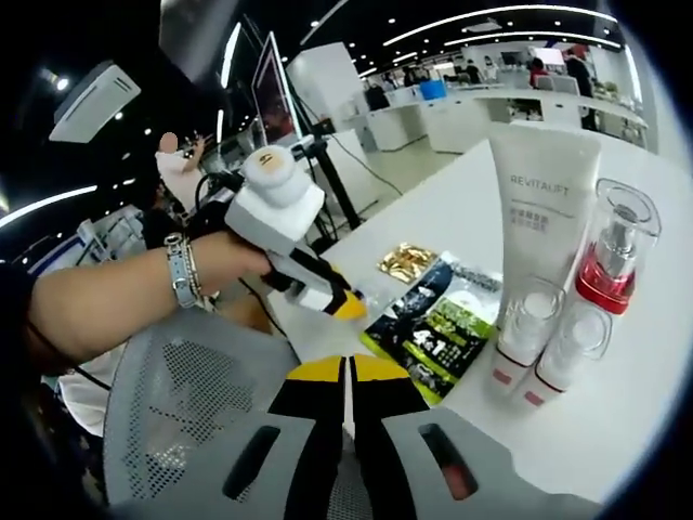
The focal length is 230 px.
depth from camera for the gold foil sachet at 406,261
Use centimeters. The gold foil sachet at 406,261 lies at roughly 31.3cm from the camera.
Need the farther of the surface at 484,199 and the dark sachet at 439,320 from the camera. Of the surface at 484,199 and the dark sachet at 439,320, the one farther from the camera is the surface at 484,199.
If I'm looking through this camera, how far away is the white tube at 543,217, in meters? Seen from the camera, the white tube at 543,217 lies at a depth of 0.080m.
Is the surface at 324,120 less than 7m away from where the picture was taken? Yes.
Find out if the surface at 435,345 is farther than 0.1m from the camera Yes.
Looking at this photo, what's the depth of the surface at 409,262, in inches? The estimated depth of the surface at 409,262 from the camera is 12.2in.
